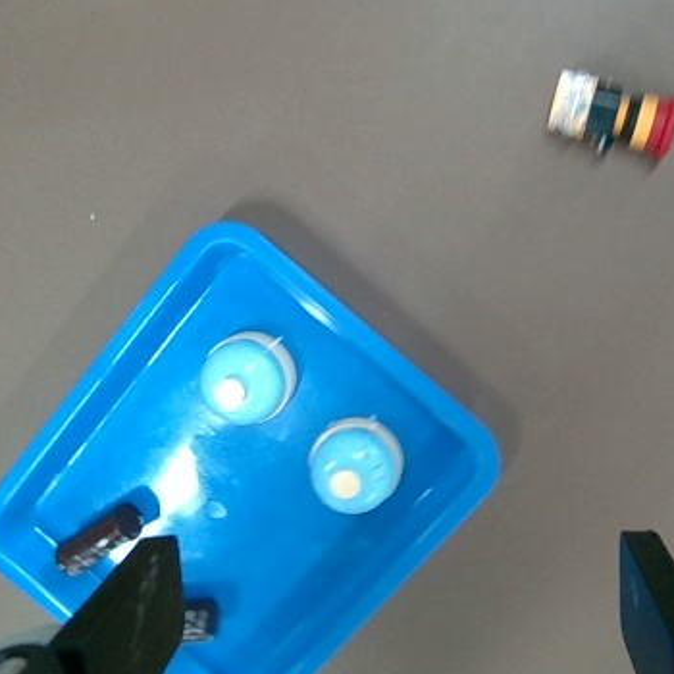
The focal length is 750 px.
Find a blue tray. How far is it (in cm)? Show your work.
Position in the image: (297, 572)
Endpoints: (90, 368), (374, 611)
Apparent size = √((374 − 90)² + (611 − 368)²) = 374 px
True size ≈ 25.8 cm
Distance = focal length × true size ÷ apparent size = 750 × 25.8 ÷ 374 = 51.7 cm
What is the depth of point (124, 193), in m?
0.520
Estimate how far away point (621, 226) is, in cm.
49.3
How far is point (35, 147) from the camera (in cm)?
52.1
